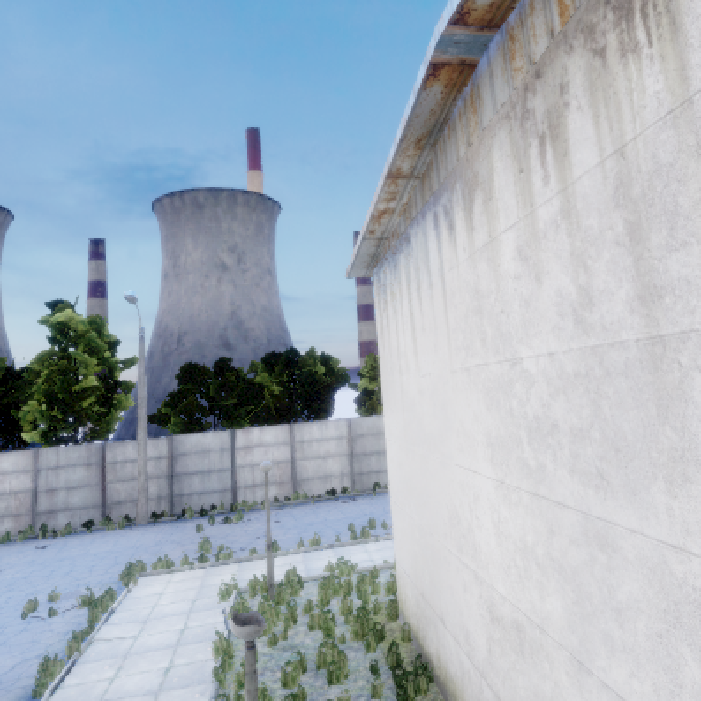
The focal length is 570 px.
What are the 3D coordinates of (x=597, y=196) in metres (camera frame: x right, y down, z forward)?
(1.93, -1.20, 4.12)

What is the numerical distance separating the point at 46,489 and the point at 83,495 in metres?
1.60

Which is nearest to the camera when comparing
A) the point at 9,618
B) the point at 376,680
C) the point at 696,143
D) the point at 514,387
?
the point at 696,143

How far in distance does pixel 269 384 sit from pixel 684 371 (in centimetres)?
3415

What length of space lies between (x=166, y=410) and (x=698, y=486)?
3050 cm

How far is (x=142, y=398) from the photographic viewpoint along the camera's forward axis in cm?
2789

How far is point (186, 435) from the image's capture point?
29.3 m

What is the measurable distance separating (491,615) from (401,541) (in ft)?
17.5

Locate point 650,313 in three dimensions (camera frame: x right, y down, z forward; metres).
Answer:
(2.06, -0.26, 3.66)

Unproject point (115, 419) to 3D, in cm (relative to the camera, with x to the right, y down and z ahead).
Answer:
(-1241, 345, 3249)

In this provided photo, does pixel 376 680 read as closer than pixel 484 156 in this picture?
No

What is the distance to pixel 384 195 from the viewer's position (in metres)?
9.61

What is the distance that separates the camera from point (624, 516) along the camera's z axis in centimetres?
424

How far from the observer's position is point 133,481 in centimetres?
2875

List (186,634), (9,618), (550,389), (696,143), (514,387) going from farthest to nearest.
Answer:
(9,618)
(186,634)
(514,387)
(550,389)
(696,143)

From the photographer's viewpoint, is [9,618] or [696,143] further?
[9,618]

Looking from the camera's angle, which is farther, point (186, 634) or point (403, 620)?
point (186, 634)

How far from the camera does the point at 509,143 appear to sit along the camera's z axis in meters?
5.59

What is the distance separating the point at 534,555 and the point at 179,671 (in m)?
9.25

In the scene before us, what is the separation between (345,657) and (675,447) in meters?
9.44

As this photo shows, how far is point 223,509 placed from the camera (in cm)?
2847

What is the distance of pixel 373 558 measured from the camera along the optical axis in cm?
1833

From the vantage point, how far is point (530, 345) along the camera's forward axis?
18.2 feet
